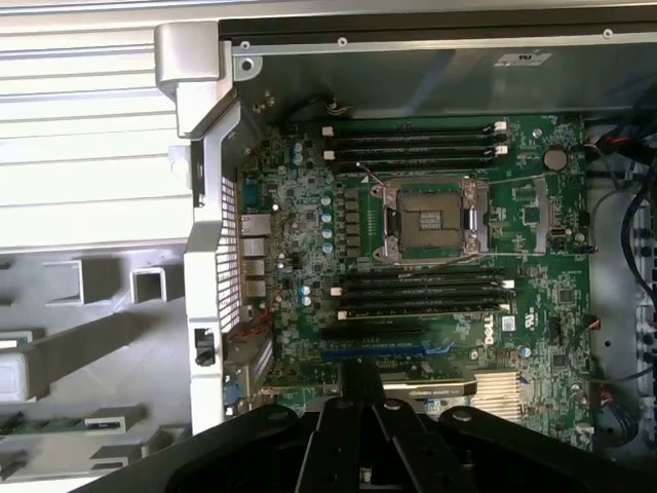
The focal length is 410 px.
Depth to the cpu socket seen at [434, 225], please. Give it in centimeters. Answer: 36 centimeters
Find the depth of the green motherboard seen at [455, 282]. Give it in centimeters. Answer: 36 centimeters
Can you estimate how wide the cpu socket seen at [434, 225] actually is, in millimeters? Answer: 87 millimeters
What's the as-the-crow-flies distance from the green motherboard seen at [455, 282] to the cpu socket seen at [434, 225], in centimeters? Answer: 5 centimeters
